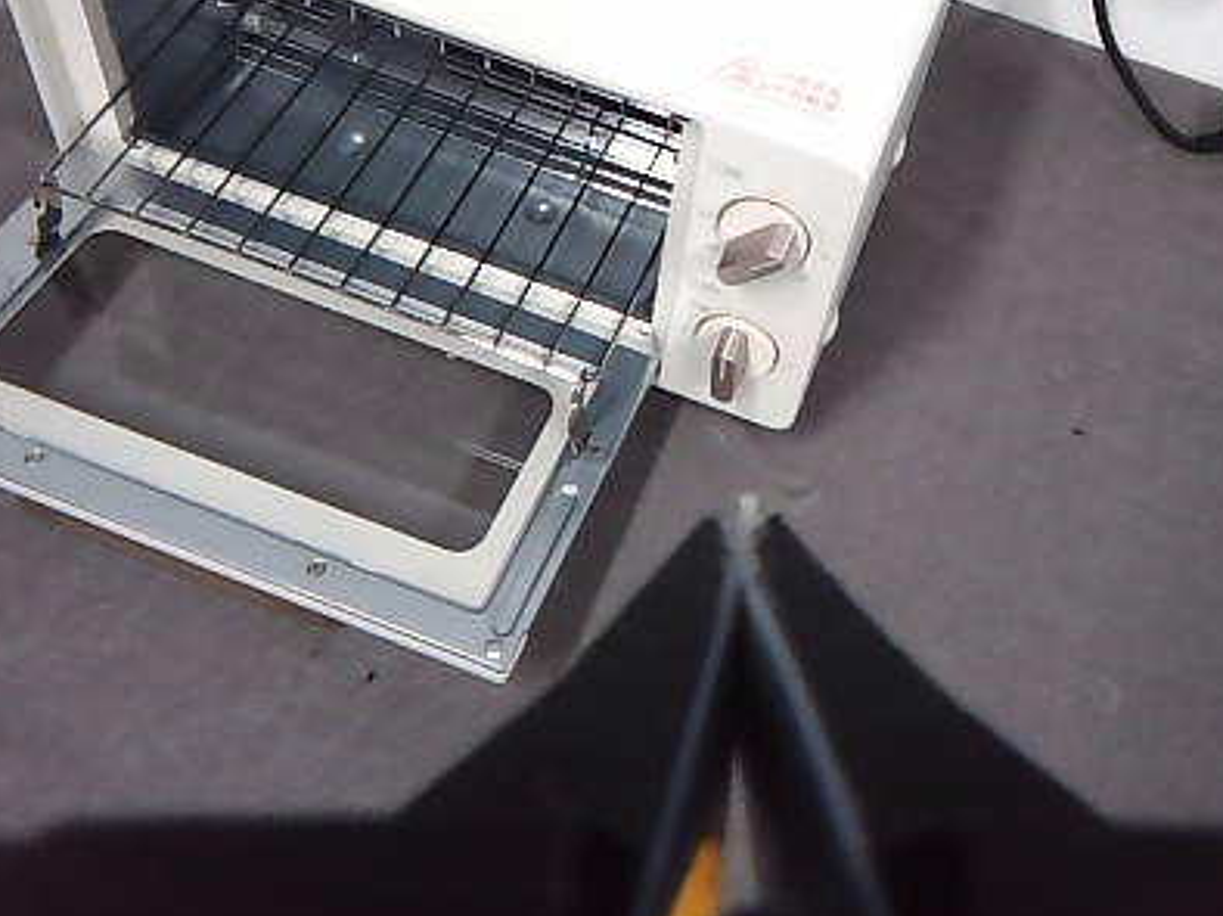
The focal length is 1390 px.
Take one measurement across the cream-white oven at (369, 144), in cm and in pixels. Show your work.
Actual size ≈ 36.2 cm
Edge pixels: (17, 25), (837, 303)
Size in pixels = √((837 − 17)² + (303 − 25)²) = 866 px
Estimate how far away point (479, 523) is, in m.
0.610
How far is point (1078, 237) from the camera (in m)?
0.775
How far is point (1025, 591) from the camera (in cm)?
63.3
